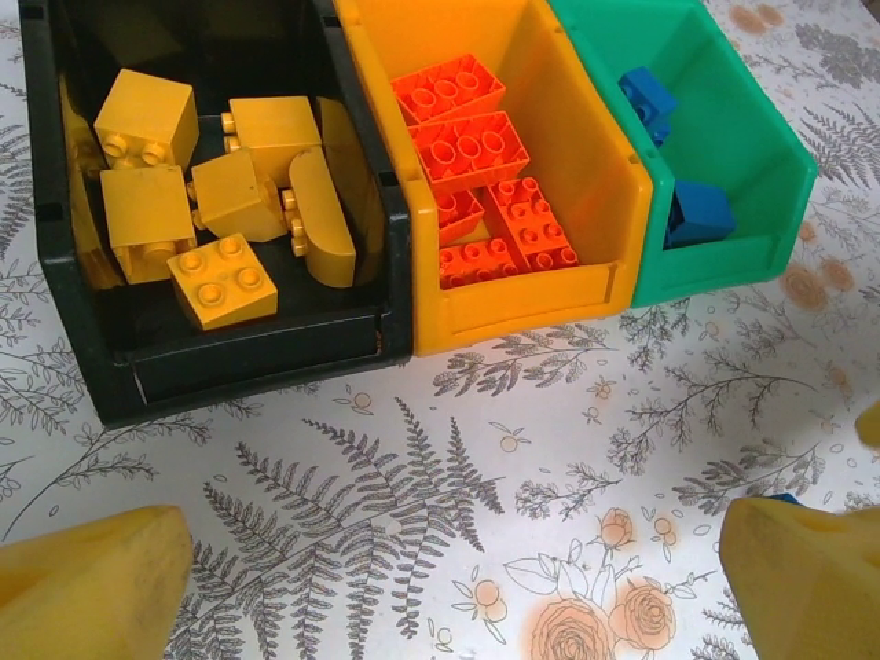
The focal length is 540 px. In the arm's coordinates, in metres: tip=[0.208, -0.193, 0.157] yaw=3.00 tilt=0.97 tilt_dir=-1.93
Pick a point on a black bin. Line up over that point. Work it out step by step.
Black bin: pixel (248, 351)
Spot straight below the gripper: (347, 574)
Error right in the picture ≈ -0.049 m
Error up in the picture ≈ 0.075 m
Picture right, in the arm's axes = (cos(yaw), sin(yaw)) = (cos(3.00), sin(3.00)) = (-0.990, 0.141)
Picture up, in the arm's axes = (-sin(yaw), cos(yaw)) = (-0.141, -0.990)
Move = error right * picture right + error up * picture up = -0.049 * (-0.990, 0.141) + 0.075 * (-0.141, -0.990) = (0.038, -0.081) m
Target = tip + move = (0.208, -0.193) + (0.038, -0.081) = (0.246, -0.274) m
Length of the move = sqrt(0.038^2 + (-0.081)^2) = 0.089 m
Lined up before the move (within 0.02 m)? 0.089 >= 0.02, so no
